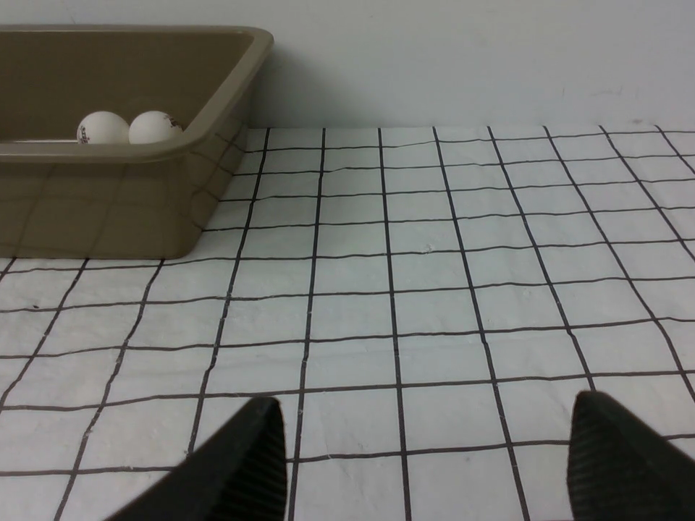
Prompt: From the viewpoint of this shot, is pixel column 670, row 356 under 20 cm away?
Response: No

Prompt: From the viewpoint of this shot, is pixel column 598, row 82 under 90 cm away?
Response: Yes

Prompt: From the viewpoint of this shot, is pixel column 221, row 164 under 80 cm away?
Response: Yes

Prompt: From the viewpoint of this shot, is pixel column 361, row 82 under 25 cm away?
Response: No

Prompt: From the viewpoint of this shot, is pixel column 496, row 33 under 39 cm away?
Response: No

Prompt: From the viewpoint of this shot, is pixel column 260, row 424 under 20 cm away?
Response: Yes

